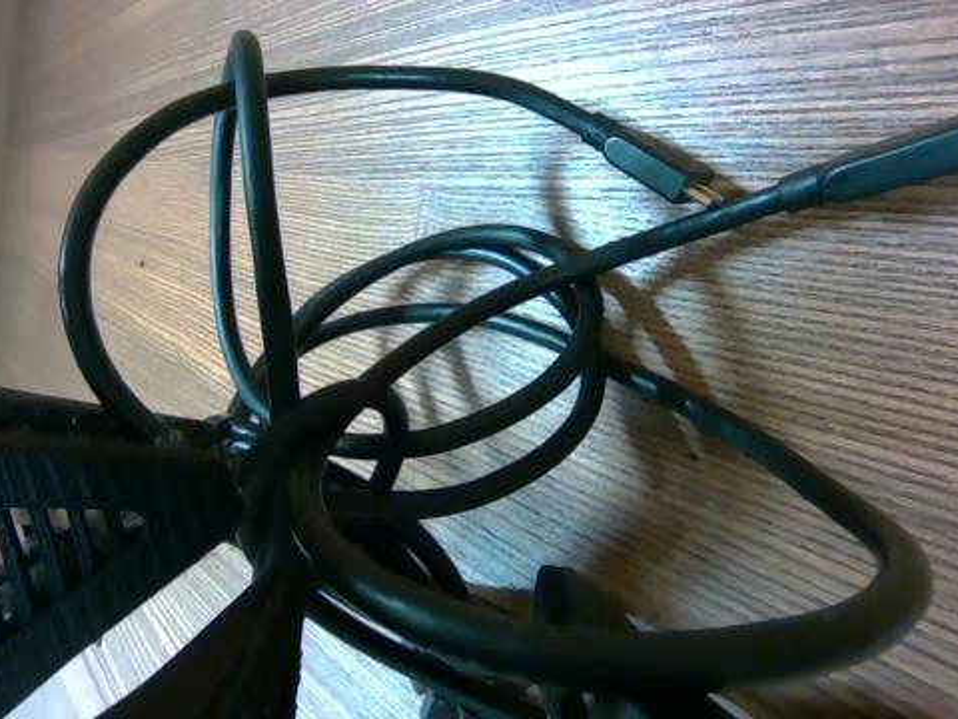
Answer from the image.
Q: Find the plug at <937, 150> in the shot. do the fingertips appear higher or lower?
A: lower
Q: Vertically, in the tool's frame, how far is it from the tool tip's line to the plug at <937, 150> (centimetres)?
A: up by 5.8 cm
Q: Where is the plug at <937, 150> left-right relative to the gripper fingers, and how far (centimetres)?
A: right by 8.4 cm
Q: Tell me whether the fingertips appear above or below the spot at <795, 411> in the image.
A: below
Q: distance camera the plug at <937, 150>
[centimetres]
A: approximately 10.5 cm
